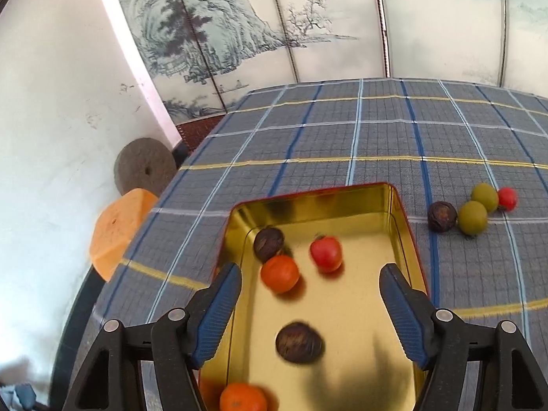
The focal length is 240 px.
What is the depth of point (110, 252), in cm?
57.2
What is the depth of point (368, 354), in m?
0.173
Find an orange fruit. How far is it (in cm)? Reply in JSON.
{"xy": [280, 273], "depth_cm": 21.3}
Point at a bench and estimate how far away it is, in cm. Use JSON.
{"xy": [347, 132], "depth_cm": 40.0}
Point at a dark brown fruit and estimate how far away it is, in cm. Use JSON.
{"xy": [268, 243], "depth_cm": 24.3}
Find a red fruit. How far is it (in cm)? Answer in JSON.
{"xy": [326, 253], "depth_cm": 22.4}
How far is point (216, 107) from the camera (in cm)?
134.8
